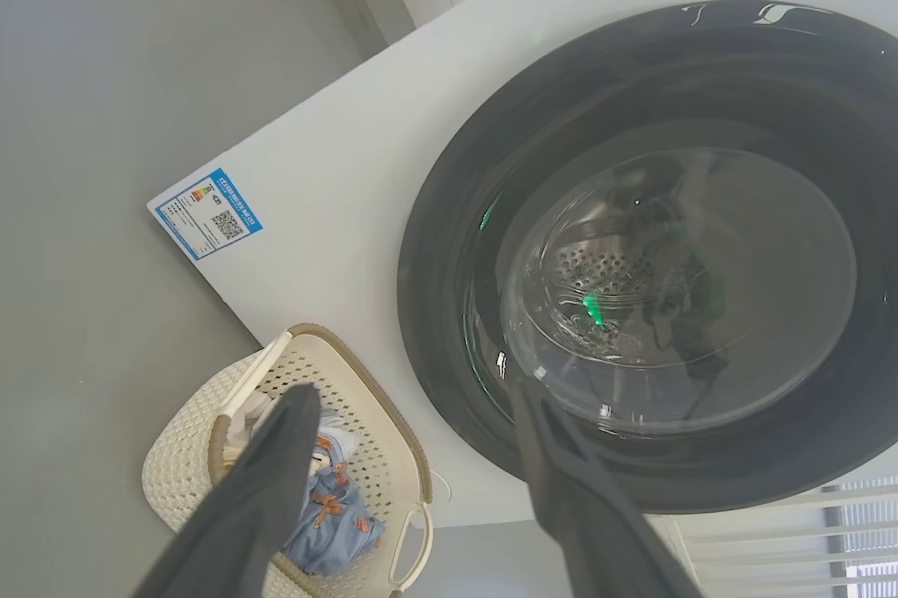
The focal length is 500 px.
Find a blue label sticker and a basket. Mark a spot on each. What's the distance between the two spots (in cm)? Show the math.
Blue label sticker: pixel (208, 215), depth: about 47.6 cm
Basket: pixel (306, 356), depth: about 52.8 cm
Gap across the image: about 16.3 cm
Depth gap = 52.8 - 47.6 = 5.2 cm
Total distance = sqrt(gap across the image^2 + depth gap^2) = sqrt(16.3^2 + 5.2^2) = 17.1 cm
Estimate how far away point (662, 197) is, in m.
0.413
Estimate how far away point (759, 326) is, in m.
0.454
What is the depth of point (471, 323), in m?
0.456
